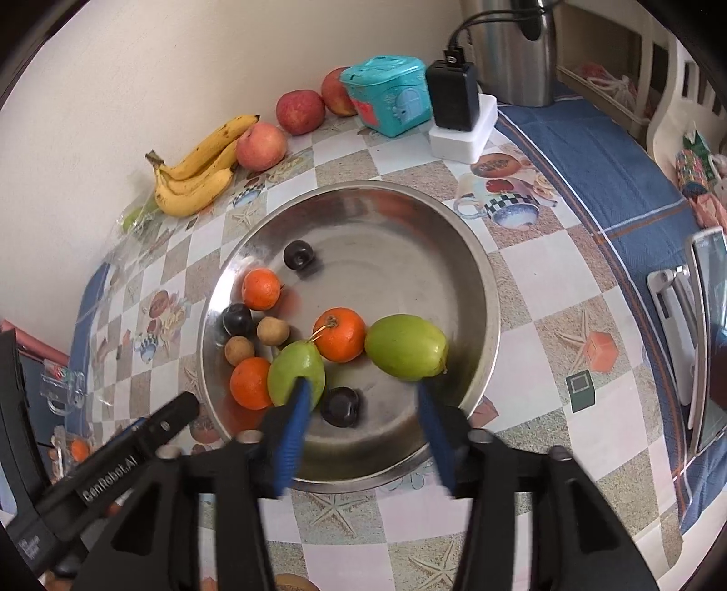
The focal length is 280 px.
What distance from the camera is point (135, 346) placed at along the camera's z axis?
0.31 meters

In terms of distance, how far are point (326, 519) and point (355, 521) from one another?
22mm

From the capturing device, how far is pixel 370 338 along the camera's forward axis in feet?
0.56

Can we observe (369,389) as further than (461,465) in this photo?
Yes

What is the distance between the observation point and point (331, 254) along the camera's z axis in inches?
9.47

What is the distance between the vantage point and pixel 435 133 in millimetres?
226

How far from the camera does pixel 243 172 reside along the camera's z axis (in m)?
0.37

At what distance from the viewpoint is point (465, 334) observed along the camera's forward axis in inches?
6.65

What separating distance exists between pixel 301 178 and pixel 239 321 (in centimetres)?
18.7

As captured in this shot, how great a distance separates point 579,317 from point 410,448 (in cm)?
14.7

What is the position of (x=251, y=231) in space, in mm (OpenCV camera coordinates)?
(-104, -77, 241)

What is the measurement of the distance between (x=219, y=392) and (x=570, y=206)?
34.3cm

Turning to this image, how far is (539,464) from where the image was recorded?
0.06m

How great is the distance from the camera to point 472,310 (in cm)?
16.7

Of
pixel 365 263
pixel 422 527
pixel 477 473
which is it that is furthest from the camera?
pixel 365 263

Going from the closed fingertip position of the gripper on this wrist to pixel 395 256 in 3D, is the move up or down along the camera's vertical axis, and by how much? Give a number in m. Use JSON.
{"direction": "up", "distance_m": 0.081}

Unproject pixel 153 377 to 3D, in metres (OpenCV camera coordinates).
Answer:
(-0.261, 0.081, 0.271)

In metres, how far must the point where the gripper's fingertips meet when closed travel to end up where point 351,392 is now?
0.05

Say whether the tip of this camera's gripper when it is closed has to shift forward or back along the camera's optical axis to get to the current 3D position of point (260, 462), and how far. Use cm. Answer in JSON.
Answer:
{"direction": "back", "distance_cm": 6.2}

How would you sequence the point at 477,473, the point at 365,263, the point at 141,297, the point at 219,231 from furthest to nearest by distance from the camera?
the point at 141,297 > the point at 219,231 > the point at 365,263 > the point at 477,473

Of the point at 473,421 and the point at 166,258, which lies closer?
the point at 473,421

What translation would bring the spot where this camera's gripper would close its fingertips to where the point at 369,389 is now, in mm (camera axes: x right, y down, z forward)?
(4, 17, 59)

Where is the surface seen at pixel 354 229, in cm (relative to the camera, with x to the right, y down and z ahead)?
(-0.7, -7.3, 23.9)

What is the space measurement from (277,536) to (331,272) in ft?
0.75

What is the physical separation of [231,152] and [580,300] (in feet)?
1.54

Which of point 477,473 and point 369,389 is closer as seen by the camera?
point 477,473

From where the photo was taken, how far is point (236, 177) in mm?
368
